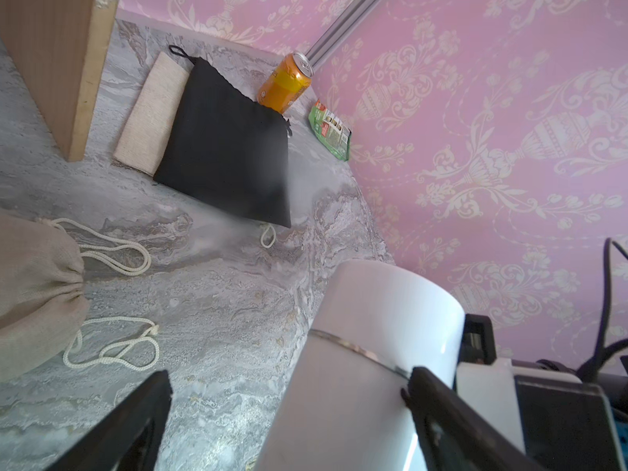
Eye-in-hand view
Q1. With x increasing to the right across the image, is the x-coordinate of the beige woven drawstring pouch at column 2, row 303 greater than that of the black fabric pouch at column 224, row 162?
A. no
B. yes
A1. A

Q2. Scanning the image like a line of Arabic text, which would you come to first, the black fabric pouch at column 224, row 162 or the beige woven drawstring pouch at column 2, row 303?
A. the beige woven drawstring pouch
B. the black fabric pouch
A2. B

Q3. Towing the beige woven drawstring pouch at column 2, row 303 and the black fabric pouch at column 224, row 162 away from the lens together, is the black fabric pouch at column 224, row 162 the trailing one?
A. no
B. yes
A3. A

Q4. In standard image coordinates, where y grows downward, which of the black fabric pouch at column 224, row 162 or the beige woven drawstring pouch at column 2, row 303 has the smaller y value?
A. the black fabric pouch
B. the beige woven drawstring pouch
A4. A

